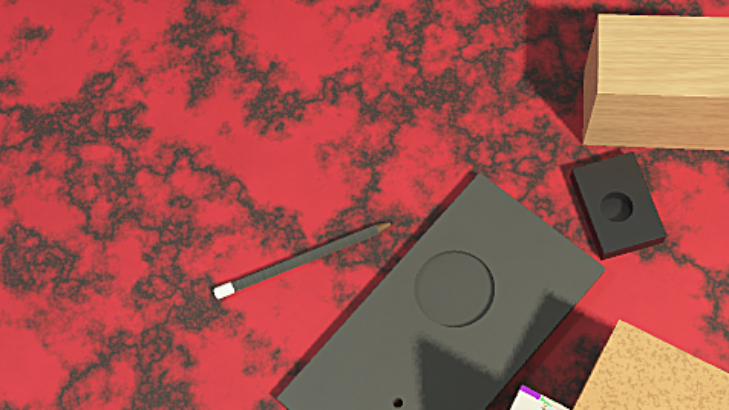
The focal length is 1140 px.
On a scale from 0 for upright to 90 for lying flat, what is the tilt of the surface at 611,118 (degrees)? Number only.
0
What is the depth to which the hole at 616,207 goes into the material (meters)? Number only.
0.012
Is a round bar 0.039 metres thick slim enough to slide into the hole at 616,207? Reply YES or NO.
NO
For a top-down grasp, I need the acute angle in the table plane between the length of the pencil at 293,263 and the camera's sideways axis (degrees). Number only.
22
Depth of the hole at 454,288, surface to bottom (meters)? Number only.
0.005
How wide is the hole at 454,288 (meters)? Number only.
0.054
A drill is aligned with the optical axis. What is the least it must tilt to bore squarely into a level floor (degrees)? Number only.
21
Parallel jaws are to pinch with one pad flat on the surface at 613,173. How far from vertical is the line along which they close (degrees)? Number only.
0
